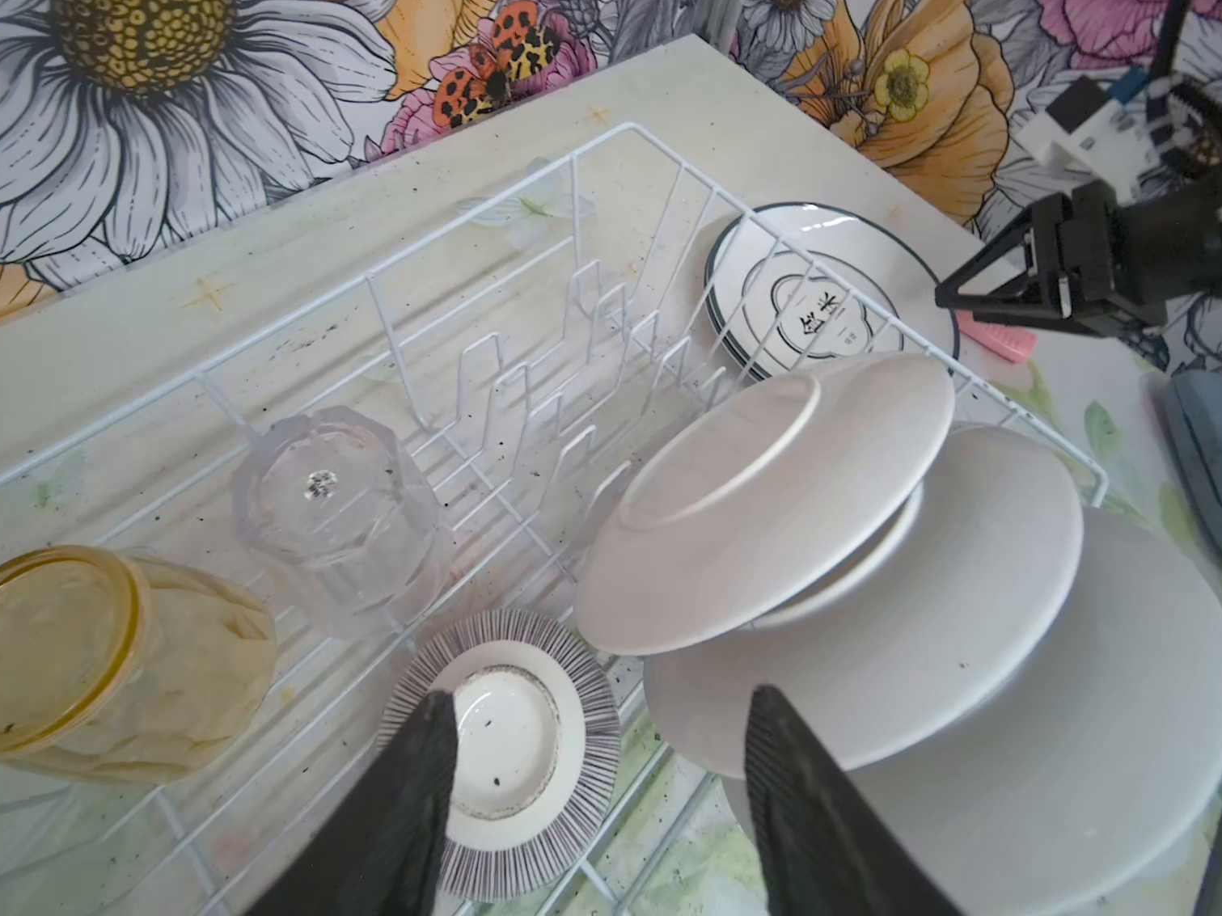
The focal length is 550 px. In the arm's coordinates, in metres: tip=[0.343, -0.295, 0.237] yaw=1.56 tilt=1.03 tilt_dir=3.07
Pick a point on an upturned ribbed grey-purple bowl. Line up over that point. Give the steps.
Upturned ribbed grey-purple bowl: pixel (504, 735)
Going straight down, the gripper lands at: (562, 759)
Error right in the image ≈ -0.023 m
Error up in the image ≈ 0.008 m
Image right, in the arm's axes = (cos(yaw), sin(yaw)) = (cos(1.56), sin(1.56)) = (0.011, 1.000)
Image up, in the arm's axes = (-sin(yaw), cos(yaw)) = (-1.000, 0.011)
Move = error right × image right + error up × image up = -0.023 × (0.011, 1.000) + 0.008 × (-1.000, 0.011) = (-0.008, -0.023) m
Target = tip + move = (0.343, -0.295) + (-0.008, -0.023) = (0.335, -0.318) m
Length of the move = √((-0.008)² + (-0.023)²) = 0.024 m
Already lined up (within 0.02 m)? 0.024 ≥ 0.02, so no
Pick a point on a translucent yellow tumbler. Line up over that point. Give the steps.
Translucent yellow tumbler: pixel (91, 660)
Going straight down, the gripper lands at: (562, 759)
Error right in the image ≈ -0.159 m
Error up in the image ≈ 0.027 m
Image right, in the arm's axes = (cos(yaw), sin(yaw)) = (cos(1.56), sin(1.56)) = (0.011, 1.000)
Image up, in the arm's axes = (-sin(yaw), cos(yaw)) = (-1.000, 0.011)
Move = error right × image right + error up × image up = -0.159 × (0.011, 1.000) + 0.027 × (-1.000, 0.011) = (-0.029, -0.159) m
Target = tip + move = (0.343, -0.295) + (-0.029, -0.159) = (0.314, -0.454) m
Length of the move = √((-0.029)² + (-0.159)²) = 0.162 m
Already lined up (within 0.02 m)? 0.162 ≥ 0.02, so no
